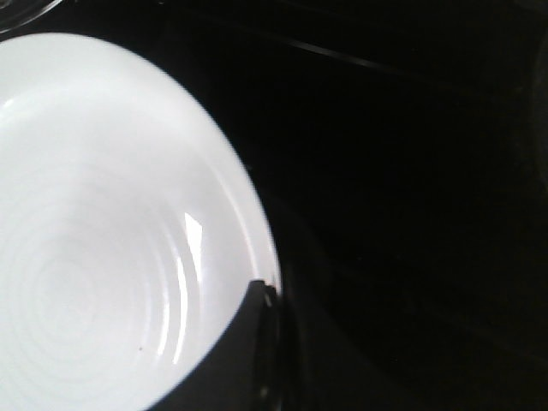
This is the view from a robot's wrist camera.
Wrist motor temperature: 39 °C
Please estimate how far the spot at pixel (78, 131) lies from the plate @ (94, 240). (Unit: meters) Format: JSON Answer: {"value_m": 0.037}
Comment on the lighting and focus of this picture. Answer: The image is soft and slightly blurry, with much of the scene very dark and bright reflections on the pale area.
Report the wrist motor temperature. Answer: 39 °C
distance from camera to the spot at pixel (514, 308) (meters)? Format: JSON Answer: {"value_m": 0.173}
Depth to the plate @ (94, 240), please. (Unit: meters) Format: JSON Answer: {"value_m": 0.139}
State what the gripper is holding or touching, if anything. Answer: The dark gripper at the bottom appears to be at the rim of a white plate, touching or gripping it.
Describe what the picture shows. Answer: A round, glossy white plate fills the left side against a very dark surface, with a dark gripper at its edge and parts of other rounded objects at the top left and right edges.
